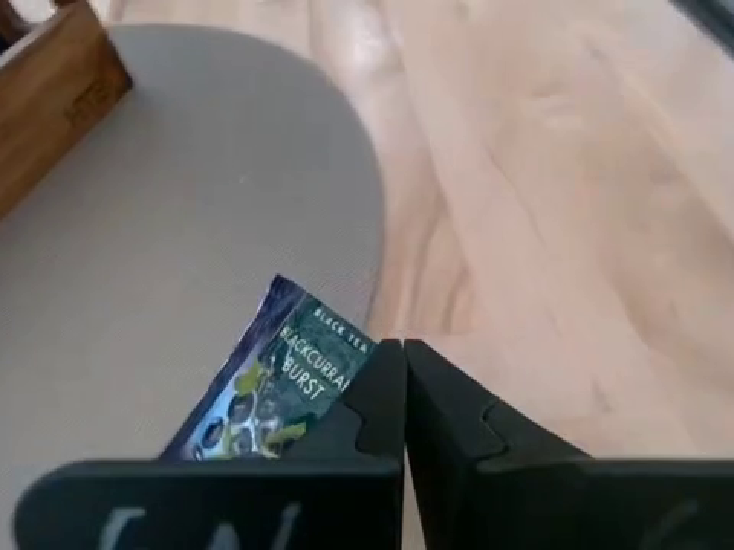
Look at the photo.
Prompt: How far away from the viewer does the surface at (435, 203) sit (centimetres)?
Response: That's 20.1 centimetres.

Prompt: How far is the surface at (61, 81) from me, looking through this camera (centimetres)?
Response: Close to 23.7 centimetres.

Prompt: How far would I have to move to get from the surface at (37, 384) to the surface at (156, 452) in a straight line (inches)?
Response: Approximately 2.3 inches.

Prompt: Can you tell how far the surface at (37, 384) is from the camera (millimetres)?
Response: About 173 millimetres from the camera.

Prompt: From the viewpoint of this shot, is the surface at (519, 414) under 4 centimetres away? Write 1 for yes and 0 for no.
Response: 0

